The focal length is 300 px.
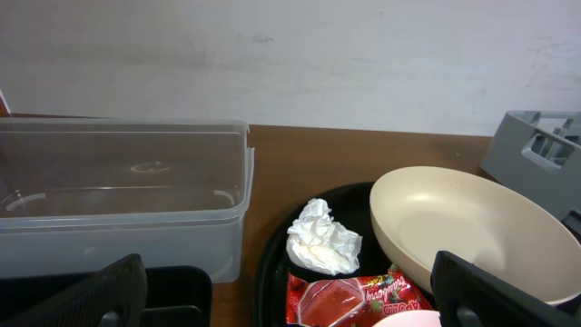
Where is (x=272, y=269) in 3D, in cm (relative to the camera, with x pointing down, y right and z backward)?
(10.6, -2.1, -29.6)

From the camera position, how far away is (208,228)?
0.227 metres

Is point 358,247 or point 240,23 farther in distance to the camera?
point 240,23

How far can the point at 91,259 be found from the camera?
0.763ft

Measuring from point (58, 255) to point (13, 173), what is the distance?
22.9 centimetres

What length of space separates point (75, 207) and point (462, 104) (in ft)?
2.302

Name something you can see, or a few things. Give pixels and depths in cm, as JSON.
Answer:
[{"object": "wrapper", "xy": [349, 298], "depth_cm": 24.1}]

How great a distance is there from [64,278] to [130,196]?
0.161 meters

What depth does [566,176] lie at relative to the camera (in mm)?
379

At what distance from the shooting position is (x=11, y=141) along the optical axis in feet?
1.140

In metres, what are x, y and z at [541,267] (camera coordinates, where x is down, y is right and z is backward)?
(0.105, 0.250, -0.295)

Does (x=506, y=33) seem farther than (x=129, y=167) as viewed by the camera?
Yes

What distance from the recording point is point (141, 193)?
1.294ft

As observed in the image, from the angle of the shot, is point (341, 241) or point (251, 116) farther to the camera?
point (251, 116)

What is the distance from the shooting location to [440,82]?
0.595m

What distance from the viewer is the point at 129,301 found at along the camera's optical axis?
0.086m

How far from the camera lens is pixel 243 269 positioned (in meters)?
0.306

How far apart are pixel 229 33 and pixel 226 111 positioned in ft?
0.499
